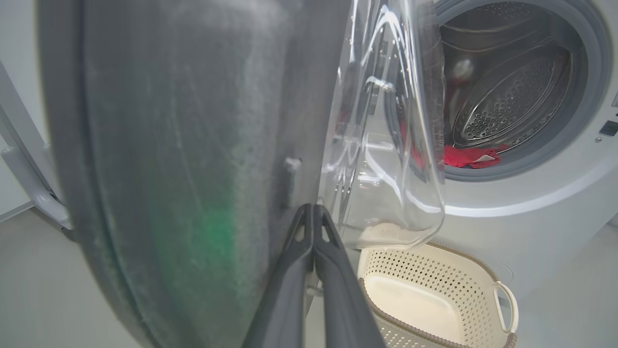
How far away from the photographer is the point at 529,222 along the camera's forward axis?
0.373 m

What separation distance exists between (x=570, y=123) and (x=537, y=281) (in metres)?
0.282

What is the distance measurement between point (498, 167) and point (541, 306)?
1.013 feet

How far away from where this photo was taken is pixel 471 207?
41.0 cm

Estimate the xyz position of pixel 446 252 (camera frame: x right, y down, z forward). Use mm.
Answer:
(260, 159, 446)

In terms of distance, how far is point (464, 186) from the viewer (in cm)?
40.6

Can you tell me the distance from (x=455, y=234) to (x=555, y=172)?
0.183 meters

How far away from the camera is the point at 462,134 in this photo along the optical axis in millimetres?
406

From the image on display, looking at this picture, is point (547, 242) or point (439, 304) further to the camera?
point (439, 304)

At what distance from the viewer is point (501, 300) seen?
16.88 inches

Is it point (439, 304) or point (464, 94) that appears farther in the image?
point (439, 304)

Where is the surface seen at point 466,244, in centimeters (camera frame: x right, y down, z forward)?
(29.7, 14.3, 44.3)

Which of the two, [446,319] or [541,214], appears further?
[446,319]

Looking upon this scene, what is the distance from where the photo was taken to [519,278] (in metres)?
0.426

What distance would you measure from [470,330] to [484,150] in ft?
1.128

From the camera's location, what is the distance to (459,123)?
15.88 inches

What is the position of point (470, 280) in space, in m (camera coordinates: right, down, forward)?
(0.311, 0.217, 0.449)

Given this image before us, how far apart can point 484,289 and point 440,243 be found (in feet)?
0.381

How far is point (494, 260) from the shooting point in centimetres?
43.2

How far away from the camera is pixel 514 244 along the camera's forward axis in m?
0.399

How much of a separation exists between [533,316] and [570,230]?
0.774 feet
